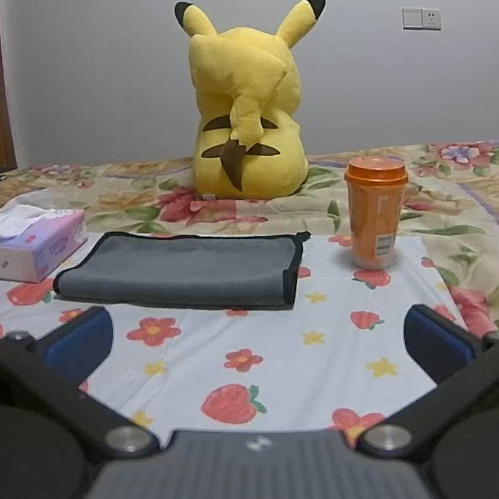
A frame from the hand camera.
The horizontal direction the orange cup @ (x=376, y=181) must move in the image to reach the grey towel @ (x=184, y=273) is left.
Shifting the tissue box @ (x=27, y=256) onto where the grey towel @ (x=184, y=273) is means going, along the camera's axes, 22 cm right, 1 cm down and 0 cm back.
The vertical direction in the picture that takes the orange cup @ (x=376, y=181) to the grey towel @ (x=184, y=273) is down.
